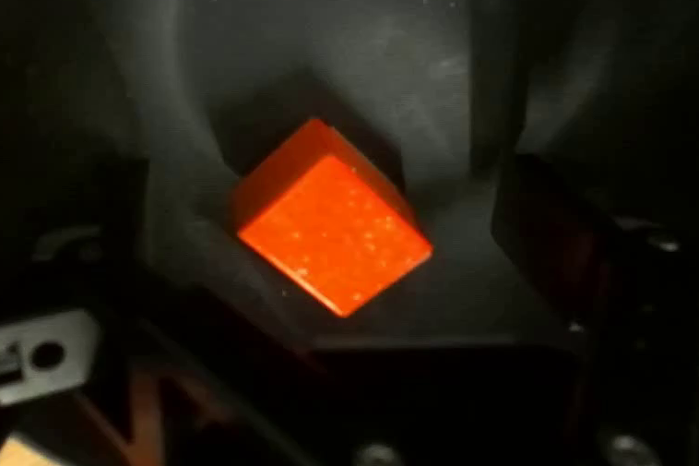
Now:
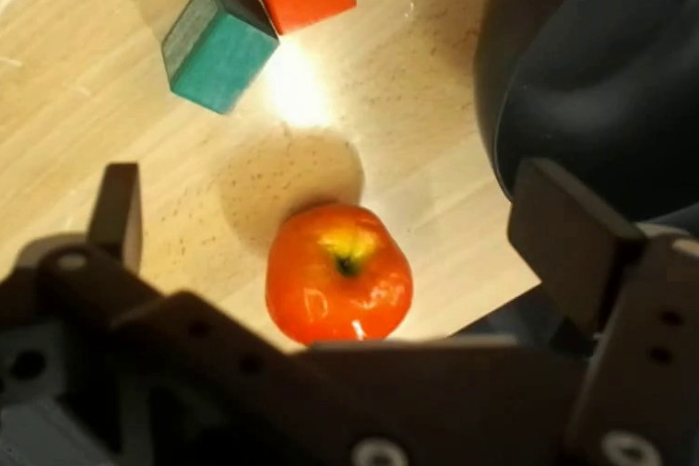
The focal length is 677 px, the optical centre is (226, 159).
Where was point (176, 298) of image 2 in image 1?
on the gripper
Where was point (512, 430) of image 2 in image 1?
on the gripper
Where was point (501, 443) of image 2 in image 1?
on the gripper
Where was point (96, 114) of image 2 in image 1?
out of view
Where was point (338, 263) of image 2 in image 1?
out of view
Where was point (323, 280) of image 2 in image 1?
out of view
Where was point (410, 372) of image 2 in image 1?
on the gripper
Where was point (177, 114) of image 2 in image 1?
out of view
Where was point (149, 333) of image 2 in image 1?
on the gripper
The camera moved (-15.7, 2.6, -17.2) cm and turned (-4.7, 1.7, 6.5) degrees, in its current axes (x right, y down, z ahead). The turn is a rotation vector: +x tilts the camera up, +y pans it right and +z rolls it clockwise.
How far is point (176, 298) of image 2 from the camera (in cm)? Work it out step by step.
Same point in image 1: it moves with the camera, so can't triangulate
Depth by eye ≈ 9.5 cm
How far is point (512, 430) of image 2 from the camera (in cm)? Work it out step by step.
Same point in image 1: it moves with the camera, so can't triangulate
Depth by eye ≈ 8.0 cm
